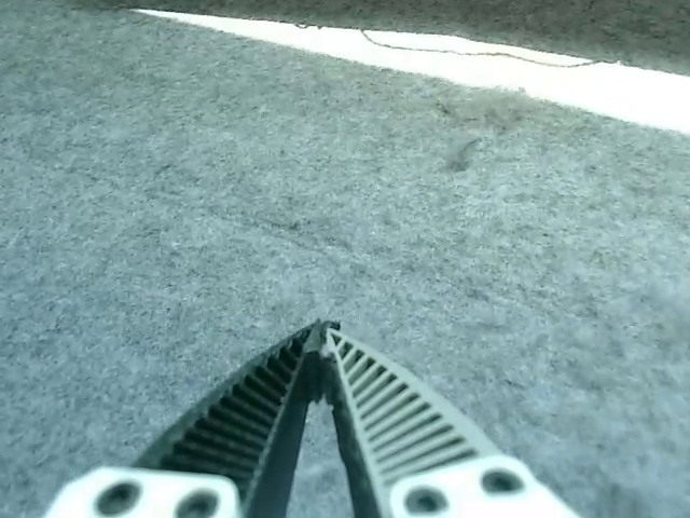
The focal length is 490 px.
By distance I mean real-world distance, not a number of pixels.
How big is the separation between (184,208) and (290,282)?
7.6 centimetres

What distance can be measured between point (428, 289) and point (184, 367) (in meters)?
0.11

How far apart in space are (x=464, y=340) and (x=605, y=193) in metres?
0.11

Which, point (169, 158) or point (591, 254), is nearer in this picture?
point (591, 254)

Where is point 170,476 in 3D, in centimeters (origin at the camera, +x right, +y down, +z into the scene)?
(-2.6, 3.2, 7.3)

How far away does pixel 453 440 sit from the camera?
8.4cm

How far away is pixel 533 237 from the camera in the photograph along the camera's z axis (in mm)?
232

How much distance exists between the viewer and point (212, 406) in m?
0.09

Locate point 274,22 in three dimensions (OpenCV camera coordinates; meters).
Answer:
(-0.052, -0.171, 0.354)

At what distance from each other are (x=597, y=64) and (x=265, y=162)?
21.4 centimetres

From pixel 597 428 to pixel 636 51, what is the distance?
24.9cm

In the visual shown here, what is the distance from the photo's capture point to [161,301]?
0.741 ft

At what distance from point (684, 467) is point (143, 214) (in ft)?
0.86

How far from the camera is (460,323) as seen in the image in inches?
8.26

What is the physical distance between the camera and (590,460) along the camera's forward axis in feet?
0.58

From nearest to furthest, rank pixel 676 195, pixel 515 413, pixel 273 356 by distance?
pixel 273 356
pixel 515 413
pixel 676 195

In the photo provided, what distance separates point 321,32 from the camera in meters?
0.34

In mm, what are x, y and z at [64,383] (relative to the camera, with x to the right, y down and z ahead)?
(-119, 53, 206)

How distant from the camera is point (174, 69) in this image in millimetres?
328

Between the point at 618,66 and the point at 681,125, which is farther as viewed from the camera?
the point at 618,66

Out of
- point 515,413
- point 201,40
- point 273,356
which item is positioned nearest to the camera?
point 273,356

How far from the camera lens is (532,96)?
0.29m
